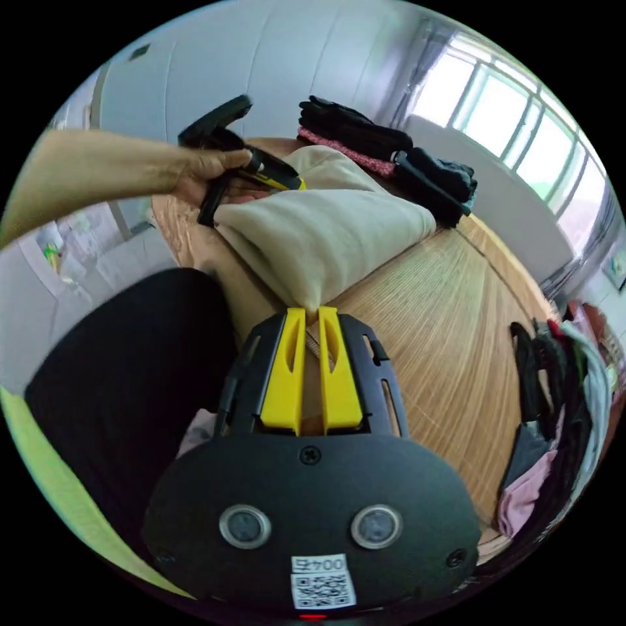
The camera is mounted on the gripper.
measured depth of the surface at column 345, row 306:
19.3 cm
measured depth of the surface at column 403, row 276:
24.6 cm
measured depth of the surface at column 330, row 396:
6.8 cm
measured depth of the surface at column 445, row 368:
18.0 cm
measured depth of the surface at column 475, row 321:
24.1 cm
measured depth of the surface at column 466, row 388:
17.1 cm
